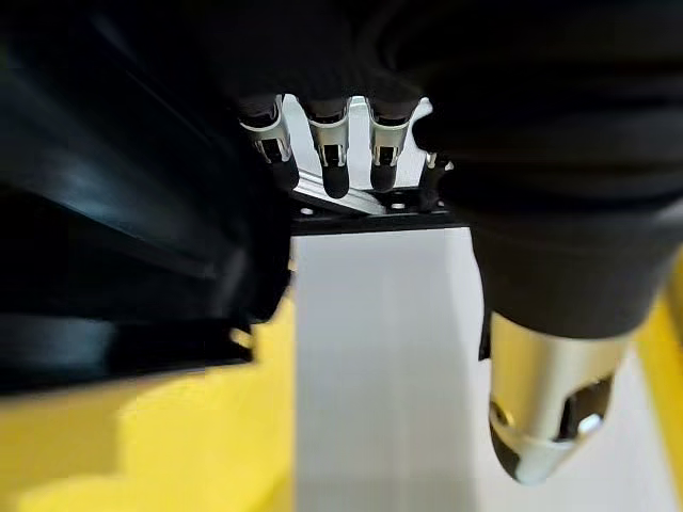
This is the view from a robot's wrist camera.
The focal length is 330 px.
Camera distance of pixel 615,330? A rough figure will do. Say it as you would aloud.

Seven centimetres

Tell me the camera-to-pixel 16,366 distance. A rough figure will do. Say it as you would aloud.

Seven centimetres

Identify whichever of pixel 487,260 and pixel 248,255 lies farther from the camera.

Pixel 248,255

